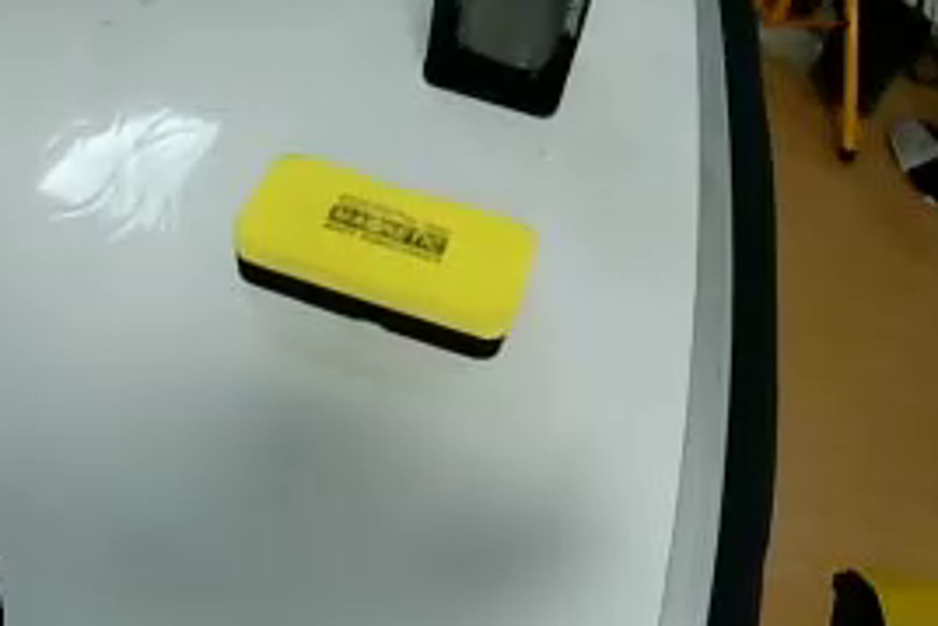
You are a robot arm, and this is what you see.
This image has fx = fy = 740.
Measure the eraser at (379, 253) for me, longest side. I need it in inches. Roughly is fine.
4 inches
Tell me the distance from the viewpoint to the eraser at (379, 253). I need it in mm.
272 millimeters
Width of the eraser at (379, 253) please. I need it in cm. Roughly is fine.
5 centimeters
